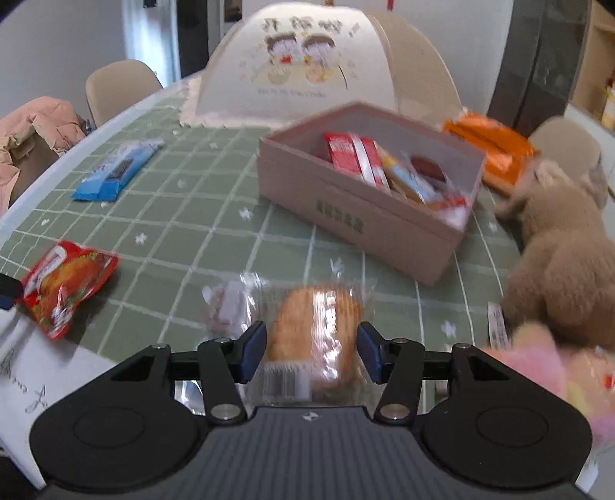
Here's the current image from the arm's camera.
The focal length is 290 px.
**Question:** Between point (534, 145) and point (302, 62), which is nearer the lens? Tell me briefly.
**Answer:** point (302, 62)

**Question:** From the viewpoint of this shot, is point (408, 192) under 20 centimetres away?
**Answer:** No.

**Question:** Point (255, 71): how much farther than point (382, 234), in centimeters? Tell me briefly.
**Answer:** Point (255, 71) sits 18.6 centimetres further back.

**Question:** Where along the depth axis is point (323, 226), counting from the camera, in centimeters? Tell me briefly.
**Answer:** 26.6 centimetres.

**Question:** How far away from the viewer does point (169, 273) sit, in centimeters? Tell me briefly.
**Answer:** Around 22.3 centimetres.

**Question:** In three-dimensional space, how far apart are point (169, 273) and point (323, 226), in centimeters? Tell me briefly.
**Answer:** My estimate is 14.5 centimetres.

